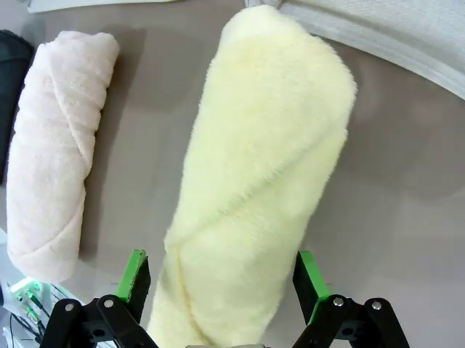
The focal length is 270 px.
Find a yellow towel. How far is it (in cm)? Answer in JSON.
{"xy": [253, 181], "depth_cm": 10.0}
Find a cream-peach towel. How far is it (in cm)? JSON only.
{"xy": [54, 160], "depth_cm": 16.4}
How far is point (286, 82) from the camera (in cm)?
9.2
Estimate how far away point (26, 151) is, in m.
0.154
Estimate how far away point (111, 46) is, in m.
0.168
